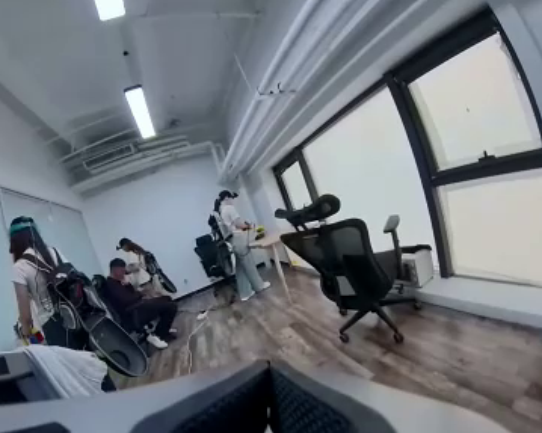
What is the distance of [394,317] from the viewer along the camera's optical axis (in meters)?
1.47

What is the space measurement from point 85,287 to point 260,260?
350.7cm

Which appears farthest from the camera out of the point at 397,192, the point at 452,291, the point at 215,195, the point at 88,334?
the point at 215,195

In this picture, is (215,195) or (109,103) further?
(215,195)

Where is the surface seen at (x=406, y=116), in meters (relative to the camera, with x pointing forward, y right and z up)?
(1.528, 1.006, 0.773)

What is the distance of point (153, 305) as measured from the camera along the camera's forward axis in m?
2.32

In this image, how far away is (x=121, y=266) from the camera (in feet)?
8.04

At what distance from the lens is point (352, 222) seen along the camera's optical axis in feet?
3.37

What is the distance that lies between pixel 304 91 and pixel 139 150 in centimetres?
311.3

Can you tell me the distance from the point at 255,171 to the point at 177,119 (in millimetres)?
1541

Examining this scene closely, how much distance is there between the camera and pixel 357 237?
3.529 feet

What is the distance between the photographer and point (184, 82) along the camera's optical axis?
3.02m

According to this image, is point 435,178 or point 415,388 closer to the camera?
point 415,388

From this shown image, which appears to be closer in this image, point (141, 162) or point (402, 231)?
point (402, 231)

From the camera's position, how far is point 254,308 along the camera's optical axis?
2.59 metres

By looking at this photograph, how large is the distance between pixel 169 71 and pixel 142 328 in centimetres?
329.3

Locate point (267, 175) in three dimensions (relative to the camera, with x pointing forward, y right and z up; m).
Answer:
(3.848, -0.050, 0.691)

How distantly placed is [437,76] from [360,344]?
1.91 metres

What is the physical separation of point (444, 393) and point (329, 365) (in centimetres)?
69.4

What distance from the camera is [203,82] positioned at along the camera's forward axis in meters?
3.17

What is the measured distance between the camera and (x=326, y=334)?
1591mm

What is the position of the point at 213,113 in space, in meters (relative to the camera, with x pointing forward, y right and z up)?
(4.186, -1.081, 1.980)

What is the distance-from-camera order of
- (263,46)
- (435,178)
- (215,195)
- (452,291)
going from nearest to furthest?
(452,291)
(435,178)
(263,46)
(215,195)
